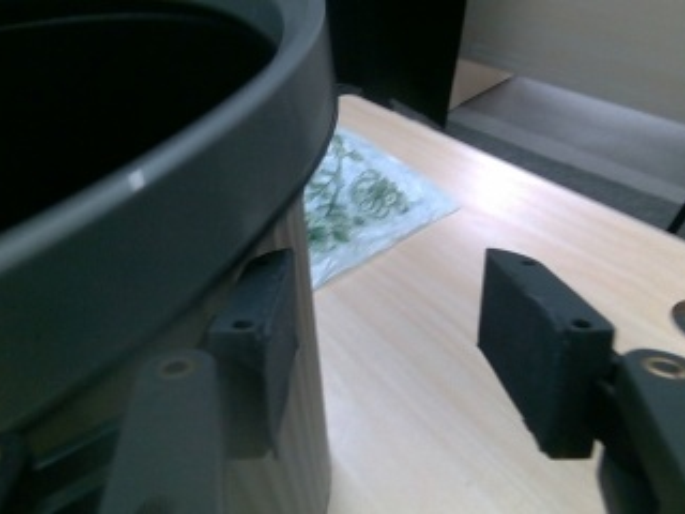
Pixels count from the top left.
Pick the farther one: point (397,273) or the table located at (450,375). point (397,273)
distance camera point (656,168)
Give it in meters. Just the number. 1.597
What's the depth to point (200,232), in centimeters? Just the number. 7.4
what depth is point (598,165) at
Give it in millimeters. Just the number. 1640
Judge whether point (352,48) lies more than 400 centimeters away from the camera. No.
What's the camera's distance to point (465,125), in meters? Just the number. 1.929
